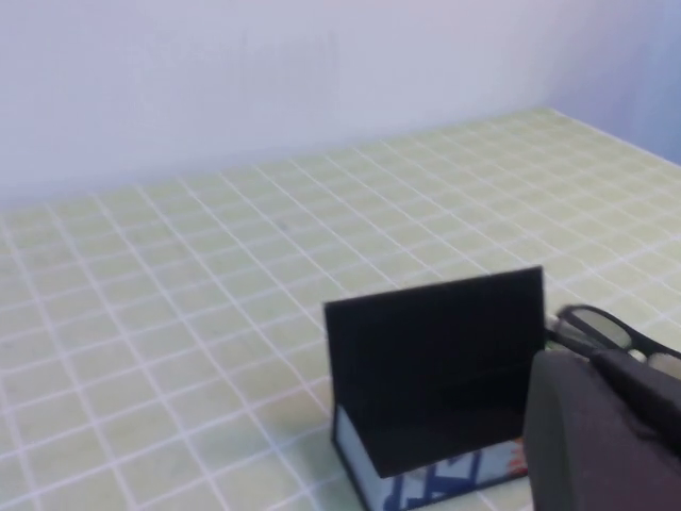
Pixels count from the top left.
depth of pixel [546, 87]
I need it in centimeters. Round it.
It's 100 centimeters away.
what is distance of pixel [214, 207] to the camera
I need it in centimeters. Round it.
About 72 centimeters.
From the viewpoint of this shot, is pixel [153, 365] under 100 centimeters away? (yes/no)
Yes.
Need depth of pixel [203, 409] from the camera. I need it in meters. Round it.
I'd say 0.47 meters.
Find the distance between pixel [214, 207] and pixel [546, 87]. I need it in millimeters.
approx 581 millimeters
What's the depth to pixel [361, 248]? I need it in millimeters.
About 664 millimeters.
